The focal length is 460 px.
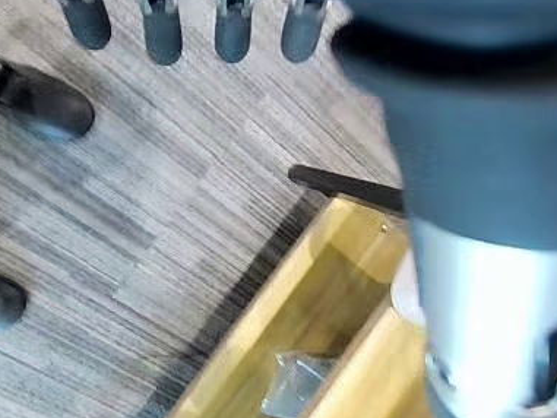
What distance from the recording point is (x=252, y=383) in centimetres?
61.9

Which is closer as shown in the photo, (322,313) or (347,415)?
(347,415)

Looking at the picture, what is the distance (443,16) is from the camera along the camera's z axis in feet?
0.235

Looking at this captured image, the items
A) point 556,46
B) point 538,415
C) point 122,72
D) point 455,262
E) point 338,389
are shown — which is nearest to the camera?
point 556,46

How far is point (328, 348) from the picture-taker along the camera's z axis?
67.7cm

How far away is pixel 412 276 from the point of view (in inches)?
17.01

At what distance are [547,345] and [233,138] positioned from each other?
580mm

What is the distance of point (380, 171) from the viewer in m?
0.799

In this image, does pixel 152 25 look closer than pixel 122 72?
Yes

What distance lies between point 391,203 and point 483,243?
453mm

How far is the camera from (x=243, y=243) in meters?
0.704

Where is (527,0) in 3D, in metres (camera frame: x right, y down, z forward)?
(0.032, -0.027, 0.065)

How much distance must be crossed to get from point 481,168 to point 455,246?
0.016 metres

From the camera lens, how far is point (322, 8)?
14.3 cm

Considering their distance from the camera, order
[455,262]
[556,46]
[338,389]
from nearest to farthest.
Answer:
[556,46]
[455,262]
[338,389]

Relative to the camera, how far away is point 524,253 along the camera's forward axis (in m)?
0.099

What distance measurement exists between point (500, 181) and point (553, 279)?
2.8cm

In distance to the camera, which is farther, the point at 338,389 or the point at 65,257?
the point at 65,257

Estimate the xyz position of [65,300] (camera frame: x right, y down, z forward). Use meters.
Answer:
(-0.292, 0.125, 0.594)

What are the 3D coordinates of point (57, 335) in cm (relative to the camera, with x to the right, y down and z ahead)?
(-30.3, 17.4, 59.8)

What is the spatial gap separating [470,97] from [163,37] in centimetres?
11.4

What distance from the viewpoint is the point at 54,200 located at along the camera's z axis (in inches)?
22.27
